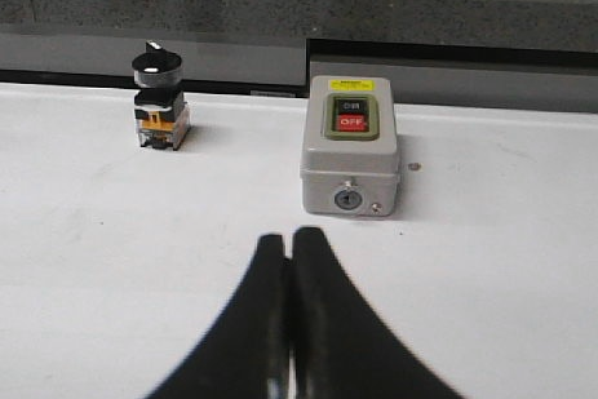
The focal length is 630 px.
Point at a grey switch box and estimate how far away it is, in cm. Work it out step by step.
Position in the image: (350, 141)
Opposite edges: (304, 146), (397, 146)
Size in pixels = 397 − 304 = 93 px
Physical size ≈ 5.5 cm
Depth = focal length × physical size / size in pixels = 630 × 5.5 / 93 = 37.3 cm
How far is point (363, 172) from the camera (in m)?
0.376
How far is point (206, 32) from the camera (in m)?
0.524
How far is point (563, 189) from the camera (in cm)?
42.2
